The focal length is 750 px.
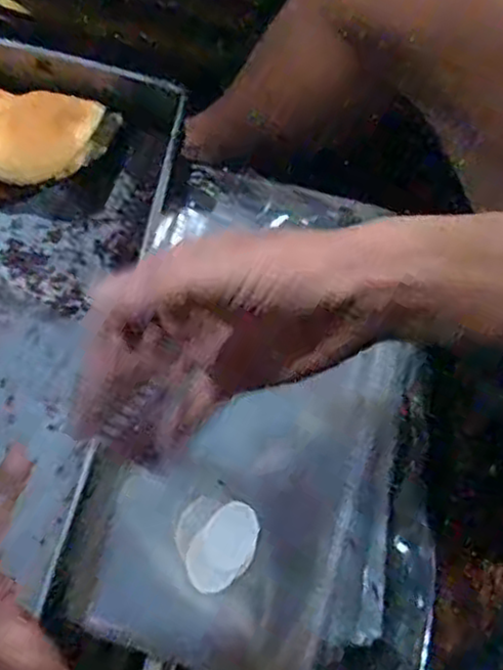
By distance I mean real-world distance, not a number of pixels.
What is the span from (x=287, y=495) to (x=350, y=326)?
19.0 cm

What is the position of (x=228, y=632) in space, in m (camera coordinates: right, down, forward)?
(-0.015, 0.181, 0.467)

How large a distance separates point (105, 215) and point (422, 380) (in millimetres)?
246

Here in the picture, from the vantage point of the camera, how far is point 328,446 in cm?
48.6

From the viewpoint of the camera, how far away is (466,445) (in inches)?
18.03

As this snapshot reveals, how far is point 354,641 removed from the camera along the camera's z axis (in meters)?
0.459

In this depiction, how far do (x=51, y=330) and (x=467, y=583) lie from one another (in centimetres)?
30.6

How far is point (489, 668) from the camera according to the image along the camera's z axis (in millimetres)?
411

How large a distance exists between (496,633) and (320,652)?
10.3 centimetres

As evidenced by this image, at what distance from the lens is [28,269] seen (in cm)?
52.1

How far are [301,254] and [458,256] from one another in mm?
67

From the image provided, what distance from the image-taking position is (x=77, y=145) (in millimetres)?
506

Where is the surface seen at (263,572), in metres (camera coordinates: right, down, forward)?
(0.006, 0.146, 0.474)

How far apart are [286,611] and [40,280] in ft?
0.893

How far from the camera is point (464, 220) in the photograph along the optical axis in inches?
13.08

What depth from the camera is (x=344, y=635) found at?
1.509 ft

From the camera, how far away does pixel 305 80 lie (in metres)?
0.482

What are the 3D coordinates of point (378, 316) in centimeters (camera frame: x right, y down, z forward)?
(5.4, -0.9, 32.6)
